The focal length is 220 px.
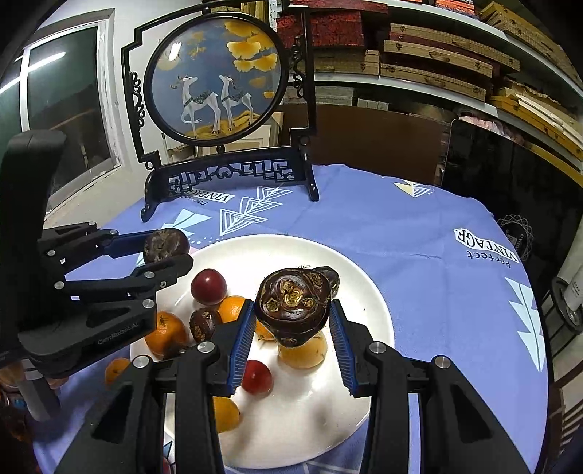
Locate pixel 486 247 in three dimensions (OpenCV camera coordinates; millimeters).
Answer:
(335, -1, 282)

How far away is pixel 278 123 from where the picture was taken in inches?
42.20

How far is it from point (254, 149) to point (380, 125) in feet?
2.537

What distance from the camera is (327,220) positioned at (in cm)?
37.8

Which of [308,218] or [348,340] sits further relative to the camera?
[308,218]

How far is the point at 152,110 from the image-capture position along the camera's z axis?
34.1 centimetres

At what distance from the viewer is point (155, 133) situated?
1.086m

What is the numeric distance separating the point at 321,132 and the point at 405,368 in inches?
46.72

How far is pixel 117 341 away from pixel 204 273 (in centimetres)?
15.1

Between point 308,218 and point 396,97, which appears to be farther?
point 396,97

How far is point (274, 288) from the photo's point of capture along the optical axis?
0.373 feet

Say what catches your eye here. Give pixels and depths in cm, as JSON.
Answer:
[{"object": "pale yellow fruit", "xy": [304, 352], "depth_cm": 16.9}, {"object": "red fruit", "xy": [208, 286], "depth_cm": 21.9}, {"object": "deer-painted screen", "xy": [216, 80], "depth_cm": 33.0}, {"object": "lumpier dark fruit", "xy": [293, 306], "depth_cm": 10.8}, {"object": "blue tablecloth", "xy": [400, 226], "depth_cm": 35.0}]

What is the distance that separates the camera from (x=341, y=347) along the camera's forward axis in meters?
0.085

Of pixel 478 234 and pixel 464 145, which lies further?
pixel 464 145

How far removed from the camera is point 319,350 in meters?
0.170

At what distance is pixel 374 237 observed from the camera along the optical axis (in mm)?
332

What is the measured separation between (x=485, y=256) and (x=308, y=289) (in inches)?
13.51

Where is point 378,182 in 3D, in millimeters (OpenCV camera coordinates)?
(205, -157, 497)
